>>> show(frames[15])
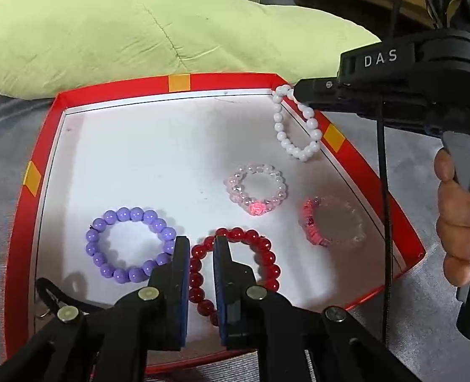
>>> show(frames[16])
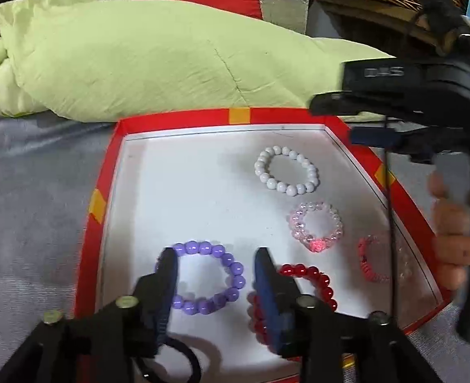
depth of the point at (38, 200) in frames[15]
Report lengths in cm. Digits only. 15.5
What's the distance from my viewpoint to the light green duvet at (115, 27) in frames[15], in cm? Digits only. 22.2
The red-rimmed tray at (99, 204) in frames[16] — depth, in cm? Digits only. 17.8
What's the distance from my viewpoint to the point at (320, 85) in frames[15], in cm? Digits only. 16.7
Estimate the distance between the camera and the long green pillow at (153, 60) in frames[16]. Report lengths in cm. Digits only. 25.0
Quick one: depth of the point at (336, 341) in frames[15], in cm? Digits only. 6.0
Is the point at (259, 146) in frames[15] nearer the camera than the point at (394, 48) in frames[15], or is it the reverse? point at (394, 48) in frames[15]
